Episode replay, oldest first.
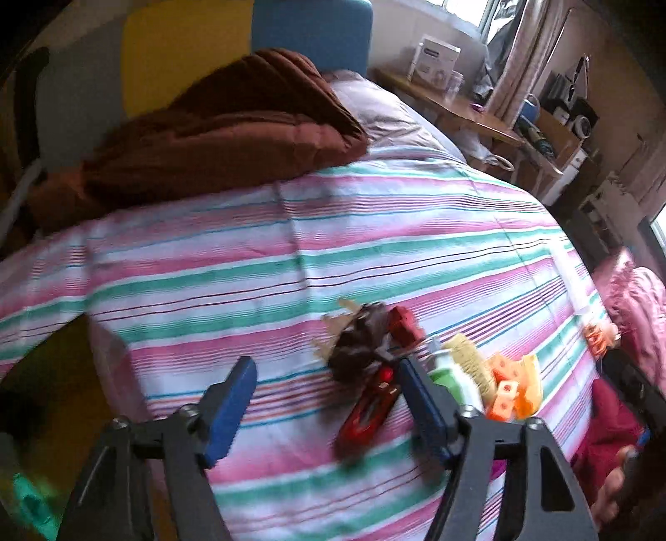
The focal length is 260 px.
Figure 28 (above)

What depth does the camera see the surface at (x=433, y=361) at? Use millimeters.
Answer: The range from the camera to the surface at (x=433, y=361) is 180 mm.
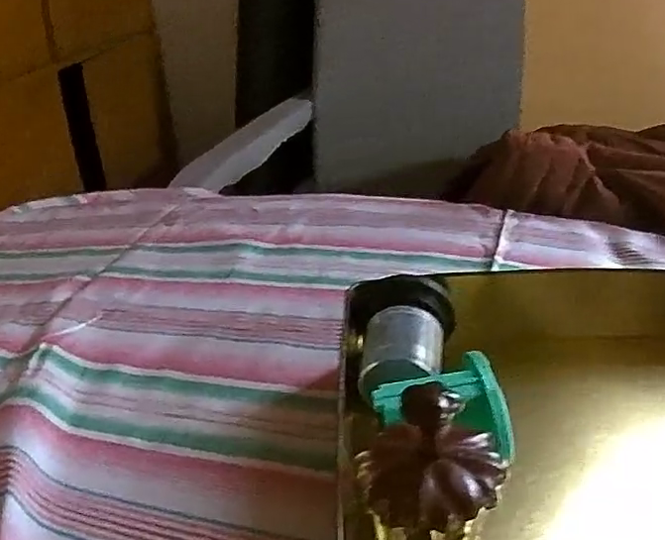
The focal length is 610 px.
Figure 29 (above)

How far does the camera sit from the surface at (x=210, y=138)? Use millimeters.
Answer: The camera's distance to the surface at (x=210, y=138) comes out to 1565 mm.
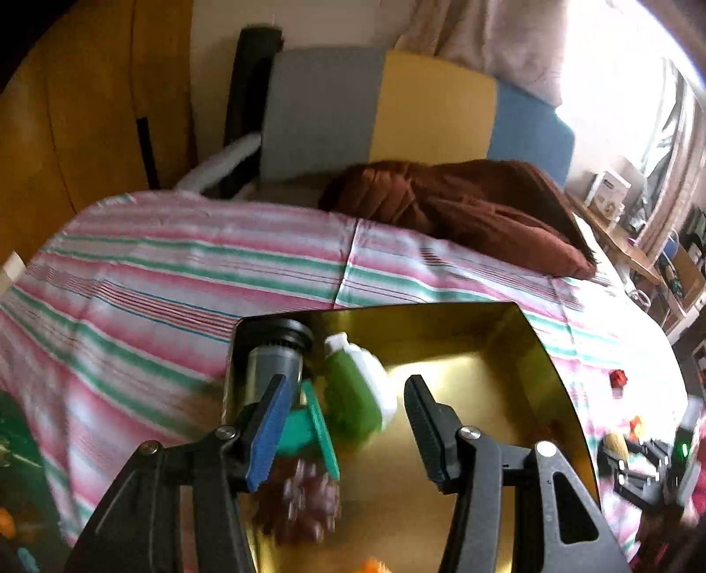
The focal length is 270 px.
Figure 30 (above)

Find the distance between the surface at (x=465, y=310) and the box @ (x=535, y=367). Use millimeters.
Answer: The direct distance between the surface at (x=465, y=310) and the box @ (x=535, y=367) works out to 96 mm.
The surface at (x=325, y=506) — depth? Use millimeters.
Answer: Looking through the camera, the surface at (x=325, y=506) is about 130 mm away.
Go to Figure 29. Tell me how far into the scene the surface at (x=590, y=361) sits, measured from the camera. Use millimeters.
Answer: The camera is separated from the surface at (x=590, y=361) by 356 mm.
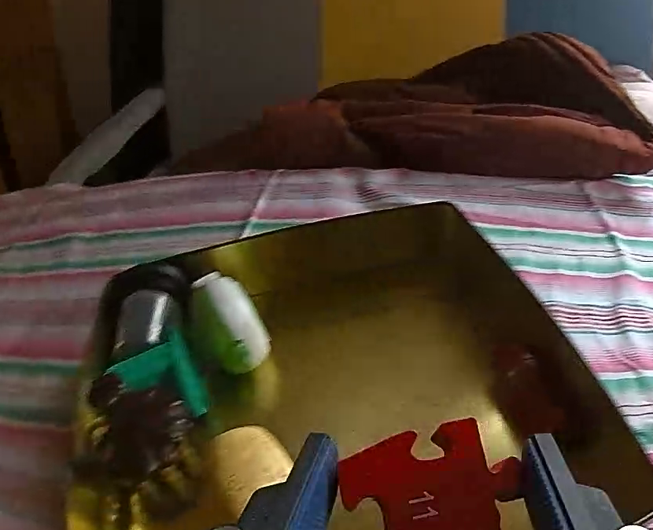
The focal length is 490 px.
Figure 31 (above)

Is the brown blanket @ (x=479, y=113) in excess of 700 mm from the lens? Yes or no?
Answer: No
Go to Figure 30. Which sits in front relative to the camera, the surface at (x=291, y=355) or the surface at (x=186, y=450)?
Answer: Between the surface at (x=291, y=355) and the surface at (x=186, y=450), the one closer to the camera is the surface at (x=186, y=450).
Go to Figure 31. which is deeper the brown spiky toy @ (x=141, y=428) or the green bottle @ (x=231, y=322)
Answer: Of the brown spiky toy @ (x=141, y=428) and the green bottle @ (x=231, y=322), the one farther from the camera is the green bottle.
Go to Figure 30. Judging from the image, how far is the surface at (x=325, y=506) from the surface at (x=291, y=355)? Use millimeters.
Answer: A straight line from the surface at (x=325, y=506) to the surface at (x=291, y=355) would be 109 mm long.
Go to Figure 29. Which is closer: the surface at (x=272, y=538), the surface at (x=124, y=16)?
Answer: Comparing how far the surface at (x=272, y=538) and the surface at (x=124, y=16) are from the camera, the nearer is the surface at (x=272, y=538).
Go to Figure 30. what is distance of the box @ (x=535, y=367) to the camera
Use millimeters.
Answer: The box @ (x=535, y=367) appears at a camera distance of 217 mm.
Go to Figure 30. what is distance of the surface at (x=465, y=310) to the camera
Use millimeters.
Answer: In camera coordinates, the surface at (x=465, y=310) has a depth of 247 mm.
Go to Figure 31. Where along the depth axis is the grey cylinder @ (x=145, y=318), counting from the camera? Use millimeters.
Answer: The grey cylinder @ (x=145, y=318) lies at roughly 312 mm from the camera.
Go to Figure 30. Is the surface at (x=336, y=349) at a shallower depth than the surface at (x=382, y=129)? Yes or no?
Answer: Yes
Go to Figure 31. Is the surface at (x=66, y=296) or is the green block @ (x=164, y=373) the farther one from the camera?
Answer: For the surface at (x=66, y=296) versus the green block @ (x=164, y=373), the deeper object is the surface at (x=66, y=296).
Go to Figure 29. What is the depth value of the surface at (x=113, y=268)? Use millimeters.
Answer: The surface at (x=113, y=268) sits 553 mm from the camera.
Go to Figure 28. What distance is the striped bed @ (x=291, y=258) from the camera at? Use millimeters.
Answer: The camera's distance to the striped bed @ (x=291, y=258) comes out to 232 mm.
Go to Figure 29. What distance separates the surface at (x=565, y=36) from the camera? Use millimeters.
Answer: The distance between the lens and the surface at (x=565, y=36) is 946 mm.
